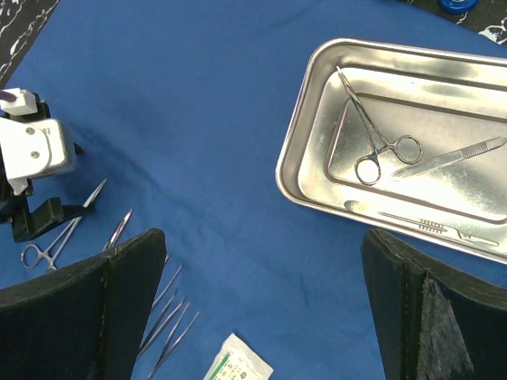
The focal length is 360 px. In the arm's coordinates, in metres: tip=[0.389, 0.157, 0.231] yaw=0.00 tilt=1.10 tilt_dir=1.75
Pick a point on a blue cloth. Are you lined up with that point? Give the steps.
Blue cloth: at (170, 73)
Where the gripper would land, going straight down: (337, 250)
Gap right in the image: about -0.193 m
Gap up in the image: about 0.216 m
Image right, in the arm's axes = (cos(yaw), sin(yaw)) = (cos(0.00), sin(0.00)) = (1.000, 0.000)
Image up, in the arm's axes = (-sin(yaw), cos(yaw)) = (0.000, 1.000)
Move = gap right * image right + gap up * image up = -0.193 * (1.000, 0.000) + 0.216 * (0.000, 1.000) = (-0.193, 0.216) m
Goal = tip + move = (0.389, 0.157) + (-0.193, 0.216) = (0.196, 0.373) m
Distance to move = sqrt((-0.193)^2 + 0.216^2) = 0.290 m
Lined up (within 0.02 m)? 0.290 >= 0.02, so no
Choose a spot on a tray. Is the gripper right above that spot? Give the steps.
Tray: at (505, 196)
Where the gripper would land, going straight down: (337, 250)
Gap right in the image: about 0.149 m
Gap up in the image: about 0.044 m
Image right, in the arm's axes = (cos(yaw), sin(yaw)) = (cos(0.00), sin(0.00)) = (1.000, 0.000)
Image up, in the arm's axes = (-sin(yaw), cos(yaw)) = (0.000, 1.000)
Move = gap right * image right + gap up * image up = 0.149 * (1.000, 0.000) + 0.044 * (0.000, 1.000) = (0.149, 0.044) m
Goal = tip + move = (0.389, 0.157) + (0.149, 0.044) = (0.538, 0.201) m
Distance to move = sqrt(0.149^2 + 0.044^2) = 0.155 m
Lined up (within 0.02 m)? 0.155 >= 0.02, so no
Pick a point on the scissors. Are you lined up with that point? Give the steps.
Scissors: at (388, 145)
Where the gripper would land, going straight down: (337, 250)
Gap right in the image: about 0.054 m
Gap up in the image: about 0.099 m
Image right, in the arm's axes = (cos(yaw), sin(yaw)) = (cos(0.00), sin(0.00)) = (1.000, 0.000)
Image up, in the arm's axes = (-sin(yaw), cos(yaw)) = (0.000, 1.000)
Move = gap right * image right + gap up * image up = 0.054 * (1.000, 0.000) + 0.099 * (0.000, 1.000) = (0.054, 0.099) m
Goal = tip + move = (0.389, 0.157) + (0.054, 0.099) = (0.443, 0.256) m
Distance to move = sqrt(0.054^2 + 0.099^2) = 0.113 m
Lined up (within 0.02 m)? 0.113 >= 0.02, so no
